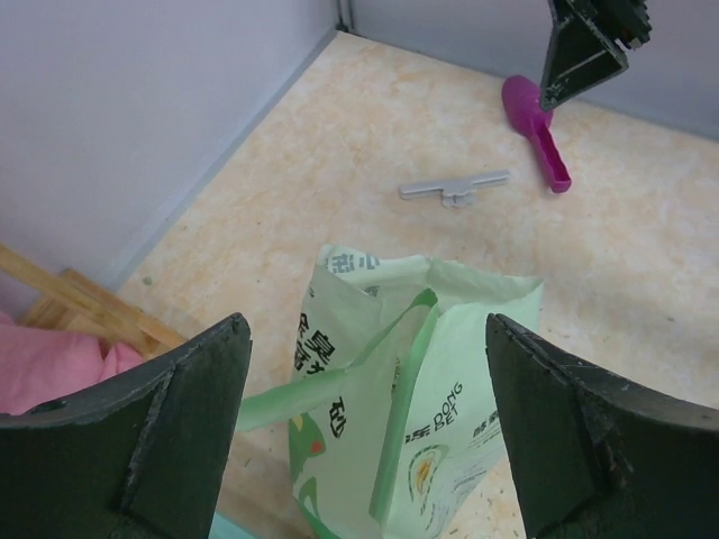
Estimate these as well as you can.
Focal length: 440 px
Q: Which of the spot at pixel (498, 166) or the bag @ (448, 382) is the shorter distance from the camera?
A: The bag @ (448, 382).
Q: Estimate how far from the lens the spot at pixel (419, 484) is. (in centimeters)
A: 26.8 cm.
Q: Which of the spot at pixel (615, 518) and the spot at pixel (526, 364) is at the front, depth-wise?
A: The spot at pixel (615, 518).
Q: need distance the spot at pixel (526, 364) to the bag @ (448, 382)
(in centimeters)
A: 15.1 cm.
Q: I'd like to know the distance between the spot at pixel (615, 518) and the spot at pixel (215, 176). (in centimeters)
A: 65.7 cm.
